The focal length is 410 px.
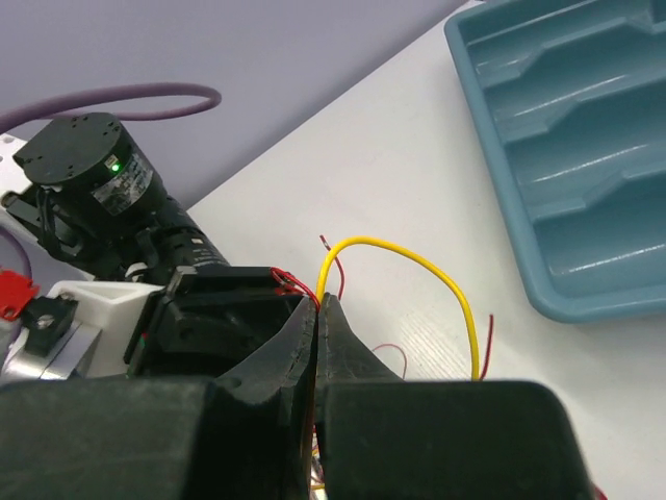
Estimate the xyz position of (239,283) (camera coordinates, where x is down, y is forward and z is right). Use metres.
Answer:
(0.018, 0.239, -0.055)

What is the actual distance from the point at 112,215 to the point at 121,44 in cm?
46.7

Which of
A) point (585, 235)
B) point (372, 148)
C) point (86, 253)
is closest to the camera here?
point (86, 253)

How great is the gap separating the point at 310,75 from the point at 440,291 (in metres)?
0.50

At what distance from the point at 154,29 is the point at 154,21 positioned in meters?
0.01

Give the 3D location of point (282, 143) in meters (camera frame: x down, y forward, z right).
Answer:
(-0.201, 0.755, -0.096)

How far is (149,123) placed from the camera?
2.132 ft

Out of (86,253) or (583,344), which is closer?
(86,253)

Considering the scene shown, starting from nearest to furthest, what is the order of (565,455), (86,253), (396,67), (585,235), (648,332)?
1. (565,455)
2. (86,253)
3. (648,332)
4. (585,235)
5. (396,67)

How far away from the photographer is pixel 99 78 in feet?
1.91

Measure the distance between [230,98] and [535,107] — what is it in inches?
18.66

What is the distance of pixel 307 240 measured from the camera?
57.3cm

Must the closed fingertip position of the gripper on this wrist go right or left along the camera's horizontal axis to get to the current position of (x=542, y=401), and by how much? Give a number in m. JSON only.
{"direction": "right", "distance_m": 0.022}

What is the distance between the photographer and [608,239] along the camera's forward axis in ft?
1.26

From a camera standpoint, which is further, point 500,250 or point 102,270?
point 500,250

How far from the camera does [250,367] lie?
0.276 feet

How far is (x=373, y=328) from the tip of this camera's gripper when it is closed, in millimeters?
308

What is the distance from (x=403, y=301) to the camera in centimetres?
45.4

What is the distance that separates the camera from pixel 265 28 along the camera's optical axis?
666 millimetres

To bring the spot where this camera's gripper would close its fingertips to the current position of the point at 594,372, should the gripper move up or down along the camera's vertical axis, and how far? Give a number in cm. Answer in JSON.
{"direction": "down", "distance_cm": 8.1}

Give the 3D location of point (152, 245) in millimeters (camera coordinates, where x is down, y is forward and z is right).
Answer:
(-5, 258, -115)

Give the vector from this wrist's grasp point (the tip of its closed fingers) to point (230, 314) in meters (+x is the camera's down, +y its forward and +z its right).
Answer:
(0.013, 0.068, -0.050)

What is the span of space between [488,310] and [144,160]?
334mm

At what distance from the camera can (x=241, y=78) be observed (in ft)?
2.26

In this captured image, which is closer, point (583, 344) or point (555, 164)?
point (583, 344)

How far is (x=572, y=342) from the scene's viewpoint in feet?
1.19

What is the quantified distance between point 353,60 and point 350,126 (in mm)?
167
